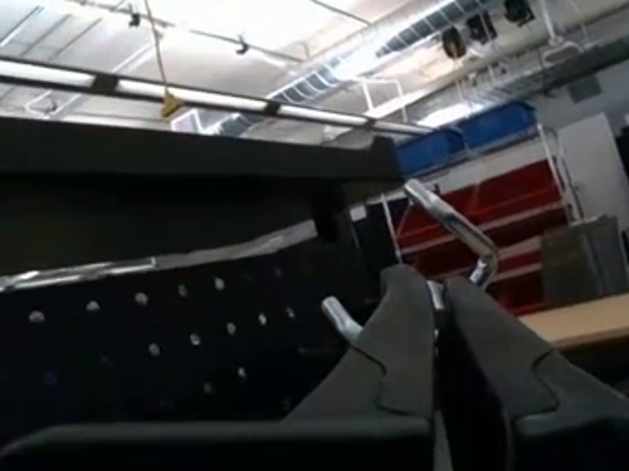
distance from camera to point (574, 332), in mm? 1980
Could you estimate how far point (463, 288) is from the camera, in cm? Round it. 10
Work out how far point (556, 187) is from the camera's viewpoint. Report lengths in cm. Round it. 354
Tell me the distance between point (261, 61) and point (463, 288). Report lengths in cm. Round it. 484
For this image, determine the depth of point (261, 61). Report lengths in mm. 4713
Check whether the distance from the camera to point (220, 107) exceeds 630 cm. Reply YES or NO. NO
